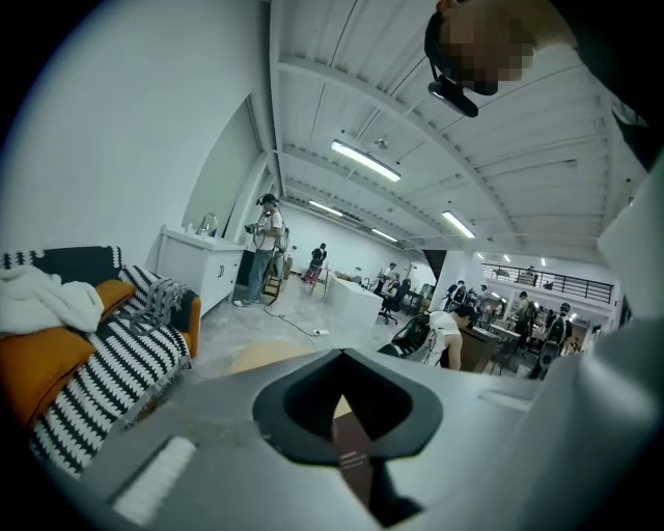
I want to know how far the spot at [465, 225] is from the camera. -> 105 inches
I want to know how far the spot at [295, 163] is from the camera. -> 123 inches
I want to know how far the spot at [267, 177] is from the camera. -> 128 inches
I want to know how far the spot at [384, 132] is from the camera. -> 66 inches
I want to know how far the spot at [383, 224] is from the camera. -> 175 inches
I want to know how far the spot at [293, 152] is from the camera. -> 102 inches
